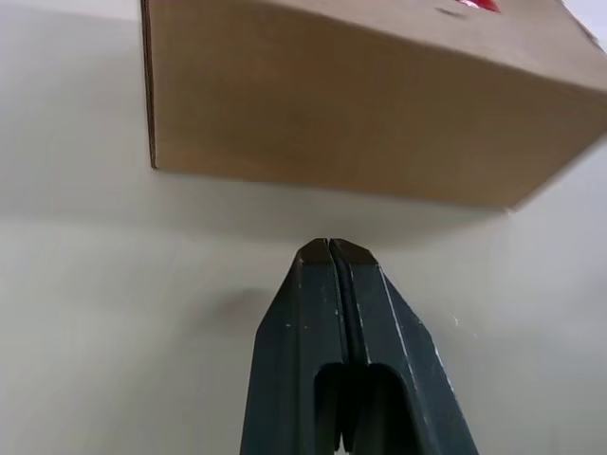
Work out how far point (494, 61) is from the camera's viewpoint. Tell me briefly. Point (494, 61) sits about 10.1 centimeters away.
I want to know how far point (469, 49) is from the camera. Tell me briefly. Its depth is about 10.0 centimeters.
What's the distance to point (251, 395) from the camera position? Tell me briefly. 5.6 centimeters or so.
